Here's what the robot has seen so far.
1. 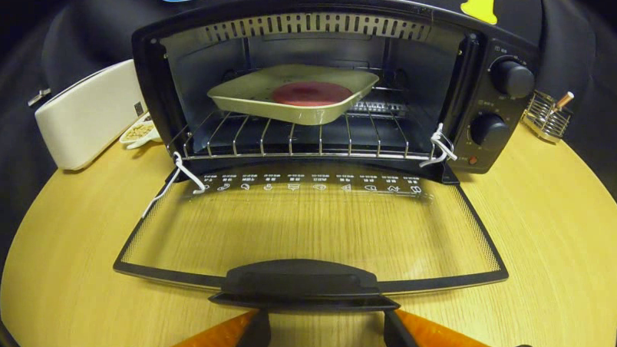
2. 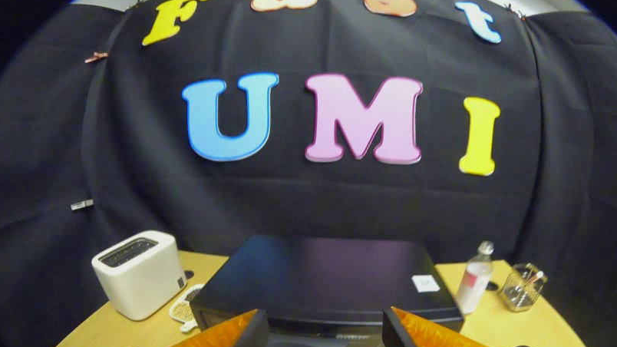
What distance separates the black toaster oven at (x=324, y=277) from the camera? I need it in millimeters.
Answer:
319 millimetres
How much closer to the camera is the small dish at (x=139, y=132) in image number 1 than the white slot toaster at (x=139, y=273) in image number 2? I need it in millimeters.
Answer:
59 millimetres
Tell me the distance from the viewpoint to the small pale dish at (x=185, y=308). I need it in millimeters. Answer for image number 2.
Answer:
431 millimetres
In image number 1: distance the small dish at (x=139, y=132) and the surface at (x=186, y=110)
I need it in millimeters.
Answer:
199 millimetres
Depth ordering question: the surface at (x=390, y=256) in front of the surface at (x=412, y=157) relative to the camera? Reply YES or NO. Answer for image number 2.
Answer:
YES
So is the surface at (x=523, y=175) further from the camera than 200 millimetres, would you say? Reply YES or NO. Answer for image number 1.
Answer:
YES
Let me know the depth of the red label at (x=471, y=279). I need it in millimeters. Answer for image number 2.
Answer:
391 millimetres
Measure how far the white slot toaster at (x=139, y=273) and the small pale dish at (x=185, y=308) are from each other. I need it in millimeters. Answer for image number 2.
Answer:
139 millimetres
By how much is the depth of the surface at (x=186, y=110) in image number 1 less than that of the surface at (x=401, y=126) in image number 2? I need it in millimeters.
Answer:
557 millimetres
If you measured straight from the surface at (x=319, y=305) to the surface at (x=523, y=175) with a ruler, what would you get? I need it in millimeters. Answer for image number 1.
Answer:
345 millimetres
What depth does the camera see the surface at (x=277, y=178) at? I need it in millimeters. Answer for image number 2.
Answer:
822 millimetres
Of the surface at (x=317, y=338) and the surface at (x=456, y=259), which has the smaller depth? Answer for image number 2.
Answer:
the surface at (x=317, y=338)
